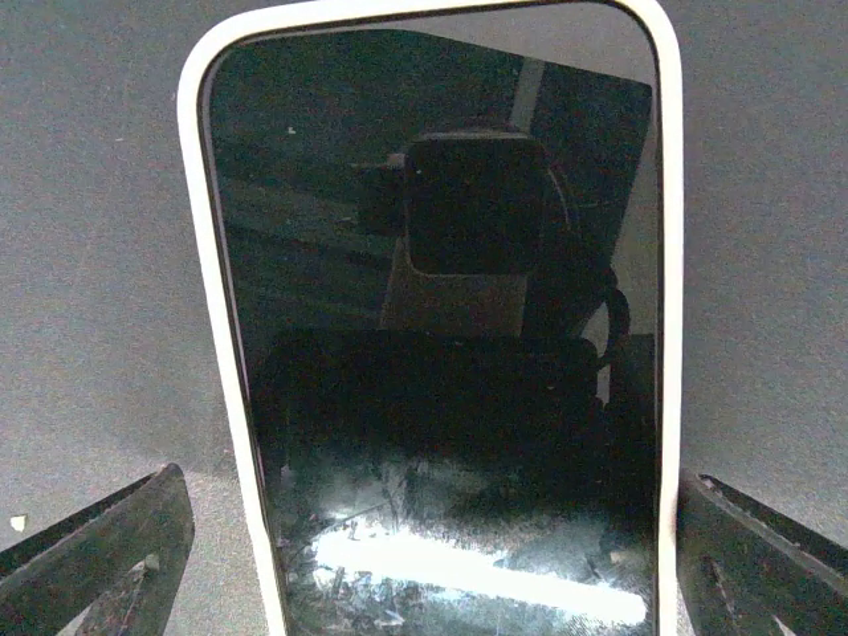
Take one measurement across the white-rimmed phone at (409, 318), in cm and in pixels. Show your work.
Actual size ≈ 7.8 cm
Opposite edges: (211, 318), (680, 318)
Size in the image = 680 − 211 = 469 px
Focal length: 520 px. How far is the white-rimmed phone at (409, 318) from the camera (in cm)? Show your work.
Depth = focal length × actual size ÷ size in the image = 520 × 7.8 ÷ 469 = 8.6 cm
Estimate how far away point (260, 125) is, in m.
0.082
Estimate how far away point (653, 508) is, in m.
0.091
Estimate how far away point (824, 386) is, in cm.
9.5
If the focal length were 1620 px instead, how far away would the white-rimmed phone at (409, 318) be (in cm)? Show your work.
Depth = focal length × actual size ÷ size in the image = 1620 × 7.8 ÷ 469 = 26.9 cm
